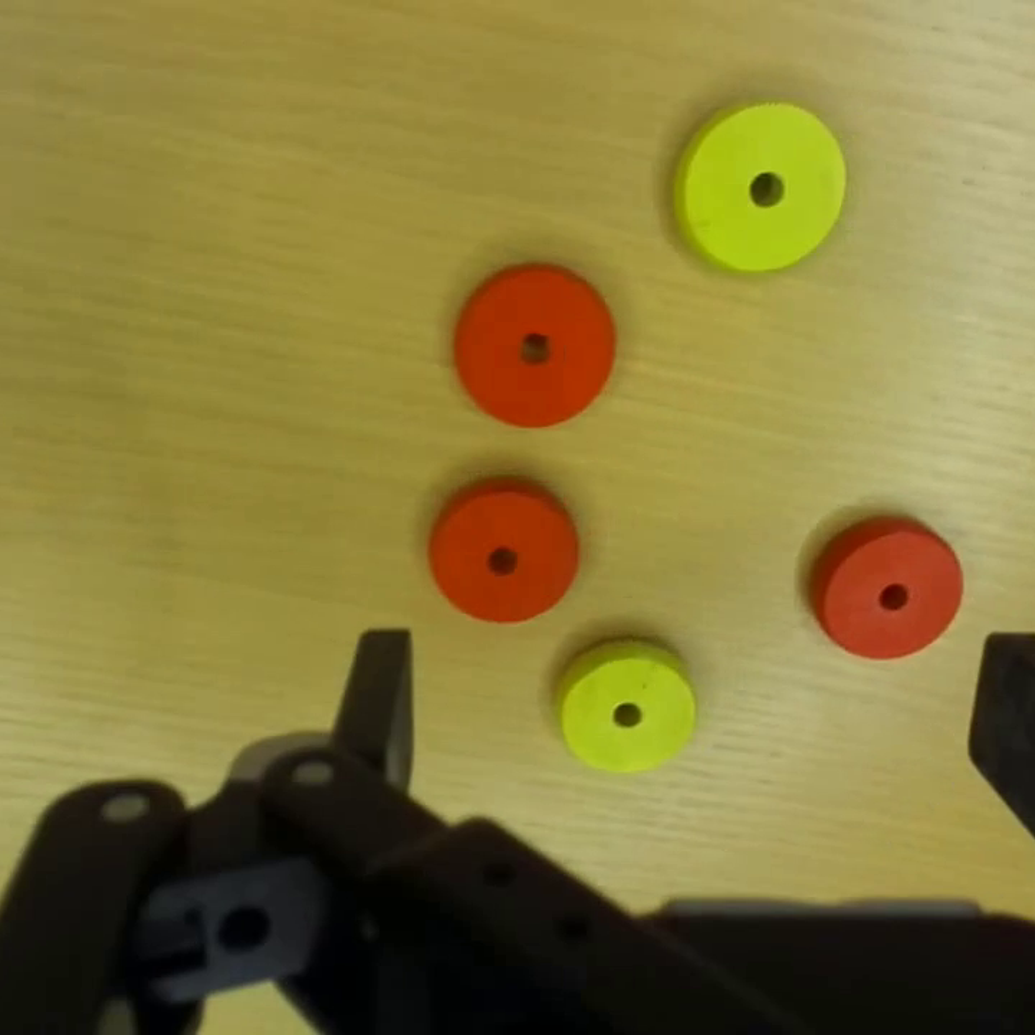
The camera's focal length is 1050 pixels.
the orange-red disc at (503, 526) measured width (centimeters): 3.7
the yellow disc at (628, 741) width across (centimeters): 3.6
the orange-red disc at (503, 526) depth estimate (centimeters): 25.6
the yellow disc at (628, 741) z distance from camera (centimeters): 28.1
